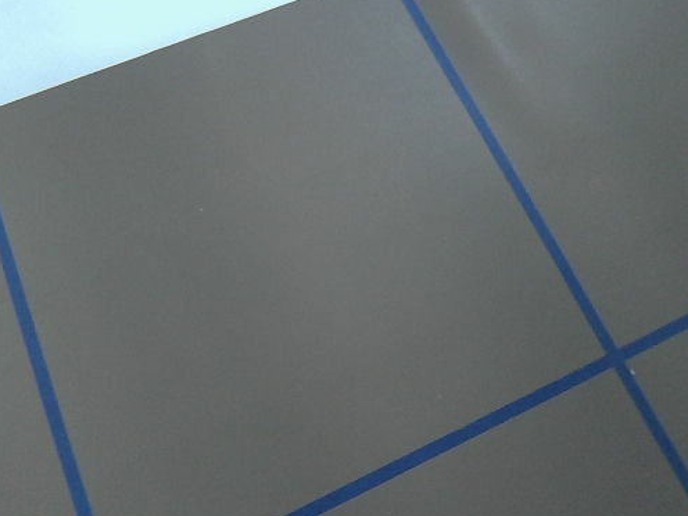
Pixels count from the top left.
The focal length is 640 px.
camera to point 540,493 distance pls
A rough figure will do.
Approximately 0.47 m

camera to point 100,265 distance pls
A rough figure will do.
Approximately 0.49 m

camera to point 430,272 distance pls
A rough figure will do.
Approximately 0.52 m

